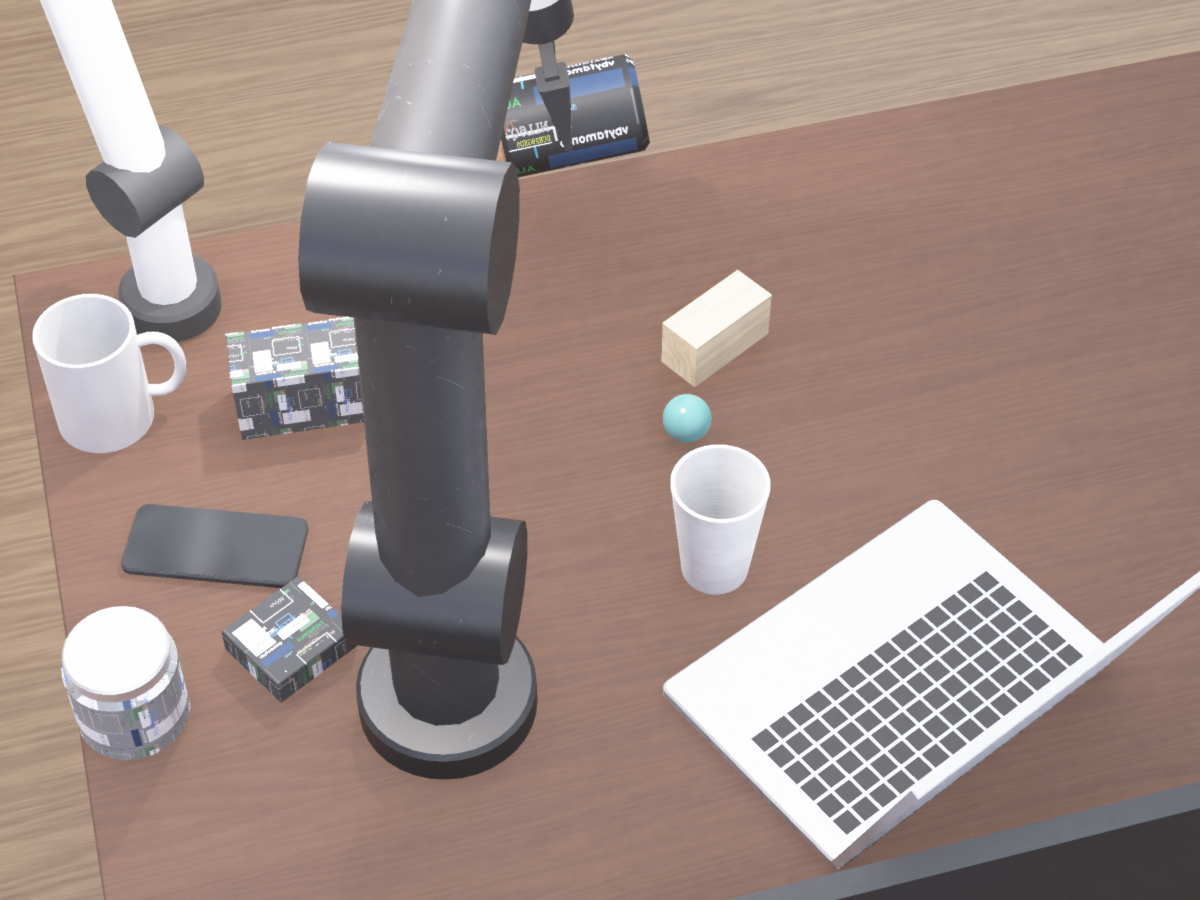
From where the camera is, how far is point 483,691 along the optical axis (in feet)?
5.634

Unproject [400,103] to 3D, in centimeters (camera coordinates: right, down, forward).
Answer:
(-13.1, -22.7, 144.7)

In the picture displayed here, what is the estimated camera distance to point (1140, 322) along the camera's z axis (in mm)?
2049

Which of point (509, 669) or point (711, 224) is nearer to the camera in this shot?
point (509, 669)

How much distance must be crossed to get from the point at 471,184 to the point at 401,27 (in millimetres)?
2184

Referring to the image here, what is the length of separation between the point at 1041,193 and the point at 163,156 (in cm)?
84.8

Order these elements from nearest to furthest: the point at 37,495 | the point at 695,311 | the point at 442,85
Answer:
1. the point at 442,85
2. the point at 695,311
3. the point at 37,495

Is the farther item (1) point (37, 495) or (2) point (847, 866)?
(1) point (37, 495)

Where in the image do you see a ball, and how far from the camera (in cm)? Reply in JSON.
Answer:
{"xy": [687, 418], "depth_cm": 192.5}

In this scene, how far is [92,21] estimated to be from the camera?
5.908 feet

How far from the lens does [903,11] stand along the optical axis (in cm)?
349.2

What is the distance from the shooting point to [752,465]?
1.801m

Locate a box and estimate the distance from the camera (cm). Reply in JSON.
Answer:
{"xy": [287, 639], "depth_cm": 178.9}

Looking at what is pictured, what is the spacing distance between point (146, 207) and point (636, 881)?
2.348ft

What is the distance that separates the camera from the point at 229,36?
3.453 meters

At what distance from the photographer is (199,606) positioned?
6.048 feet

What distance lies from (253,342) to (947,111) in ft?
2.505

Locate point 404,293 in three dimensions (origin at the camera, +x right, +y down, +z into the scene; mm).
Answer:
(-121, -97, 1360)

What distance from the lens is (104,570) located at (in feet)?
6.126
